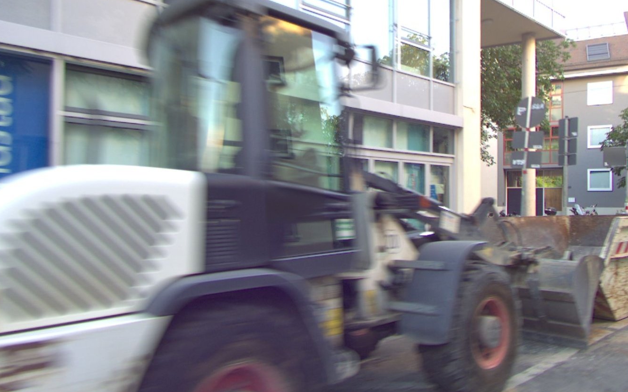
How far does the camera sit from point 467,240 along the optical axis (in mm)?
3850

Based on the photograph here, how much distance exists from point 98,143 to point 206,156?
62 cm

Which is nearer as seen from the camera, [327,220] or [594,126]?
[327,220]

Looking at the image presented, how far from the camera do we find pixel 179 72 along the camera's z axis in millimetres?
3182

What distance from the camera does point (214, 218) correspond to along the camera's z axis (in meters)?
2.28

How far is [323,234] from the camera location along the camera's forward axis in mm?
3222

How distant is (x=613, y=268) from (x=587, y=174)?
31.0 m

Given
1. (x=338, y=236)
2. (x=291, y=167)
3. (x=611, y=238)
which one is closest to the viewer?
(x=291, y=167)

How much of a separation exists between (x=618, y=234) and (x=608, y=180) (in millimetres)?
31249

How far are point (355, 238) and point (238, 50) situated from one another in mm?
1786

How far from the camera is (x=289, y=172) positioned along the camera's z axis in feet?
9.43

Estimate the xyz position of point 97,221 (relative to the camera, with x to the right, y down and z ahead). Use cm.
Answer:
(-91, 10, 198)

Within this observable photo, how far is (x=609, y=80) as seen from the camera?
31.8 m

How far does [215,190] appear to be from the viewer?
7.54 ft

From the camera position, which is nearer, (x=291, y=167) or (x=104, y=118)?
(x=104, y=118)

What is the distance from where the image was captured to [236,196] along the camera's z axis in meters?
2.39

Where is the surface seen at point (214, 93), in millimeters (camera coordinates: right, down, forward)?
(-566, -562, 2667)

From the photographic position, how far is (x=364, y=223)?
3.74 meters

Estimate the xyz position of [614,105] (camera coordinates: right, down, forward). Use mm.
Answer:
(20415, -5957, 31671)

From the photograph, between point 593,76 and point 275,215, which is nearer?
point 275,215

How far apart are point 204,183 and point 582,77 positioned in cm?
3679

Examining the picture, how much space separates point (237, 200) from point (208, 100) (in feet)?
2.41

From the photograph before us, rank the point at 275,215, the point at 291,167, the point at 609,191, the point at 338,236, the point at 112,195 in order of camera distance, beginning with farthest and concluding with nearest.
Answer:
the point at 609,191 → the point at 338,236 → the point at 291,167 → the point at 275,215 → the point at 112,195
